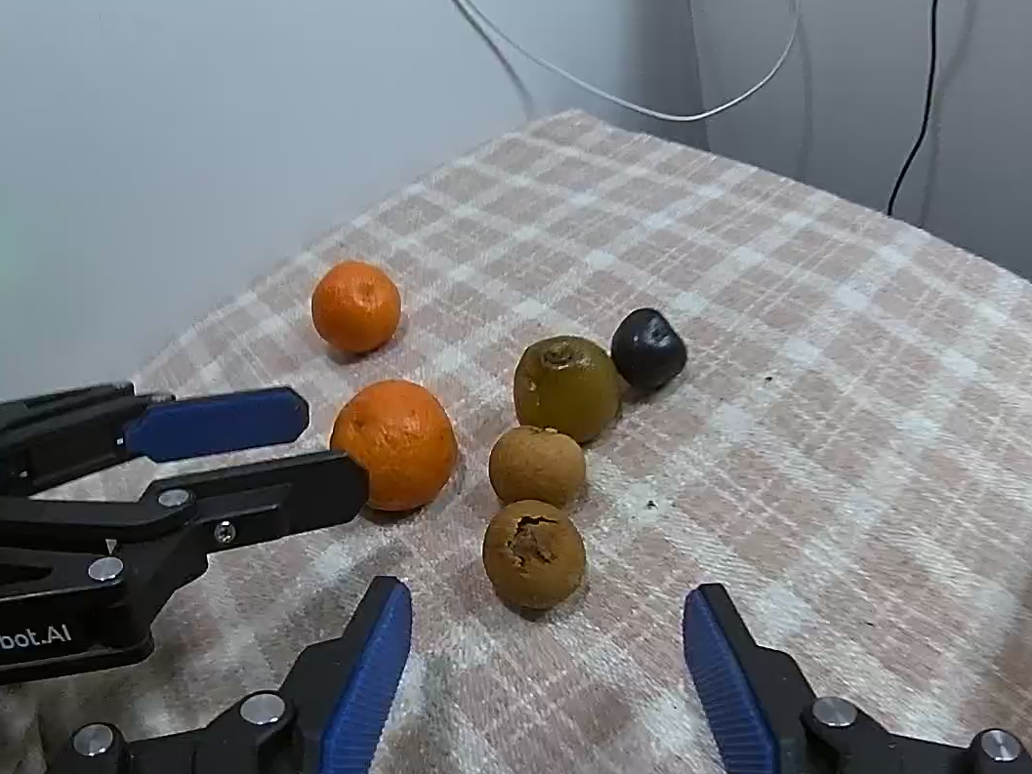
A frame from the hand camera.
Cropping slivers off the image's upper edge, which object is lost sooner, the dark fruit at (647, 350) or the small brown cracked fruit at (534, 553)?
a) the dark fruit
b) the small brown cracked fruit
a
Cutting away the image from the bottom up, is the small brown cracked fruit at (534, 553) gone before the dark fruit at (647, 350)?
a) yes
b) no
a
